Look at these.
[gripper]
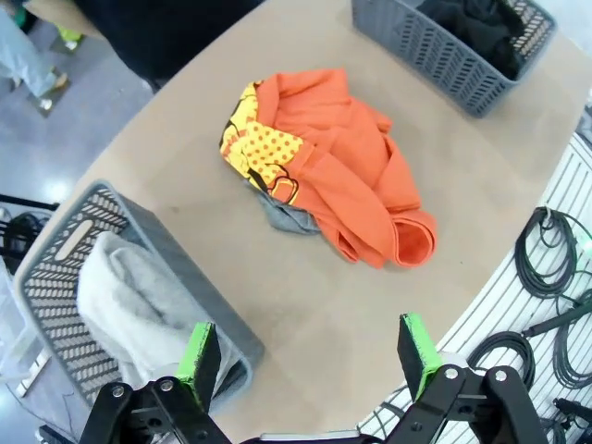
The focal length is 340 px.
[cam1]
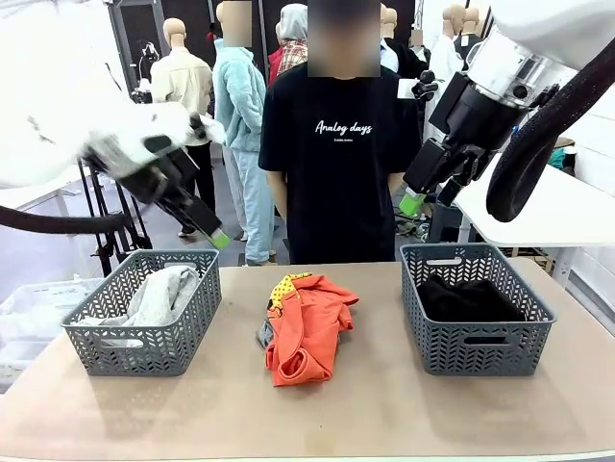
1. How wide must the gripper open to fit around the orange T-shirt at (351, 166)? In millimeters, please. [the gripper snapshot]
166 millimetres or so.
